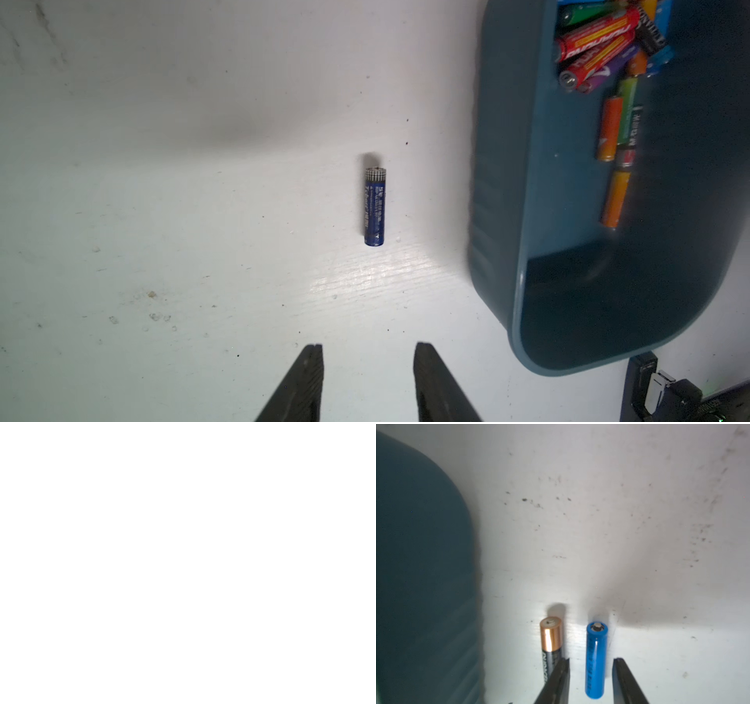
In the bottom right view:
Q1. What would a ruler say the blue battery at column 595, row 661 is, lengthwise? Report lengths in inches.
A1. 2 inches

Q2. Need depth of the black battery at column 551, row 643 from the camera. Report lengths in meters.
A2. 0.10 meters

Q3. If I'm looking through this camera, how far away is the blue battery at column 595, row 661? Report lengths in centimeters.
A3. 11 centimeters

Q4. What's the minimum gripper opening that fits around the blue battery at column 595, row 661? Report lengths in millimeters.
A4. 13 millimeters

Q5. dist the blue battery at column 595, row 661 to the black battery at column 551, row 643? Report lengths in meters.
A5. 0.03 meters

